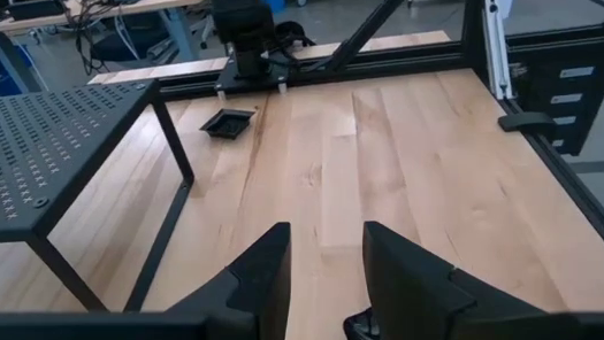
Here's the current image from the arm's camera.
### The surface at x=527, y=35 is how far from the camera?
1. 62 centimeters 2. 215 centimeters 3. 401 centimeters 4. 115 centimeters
1

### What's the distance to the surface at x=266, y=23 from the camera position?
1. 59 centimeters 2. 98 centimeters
1

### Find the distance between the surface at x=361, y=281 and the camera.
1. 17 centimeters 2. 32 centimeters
2

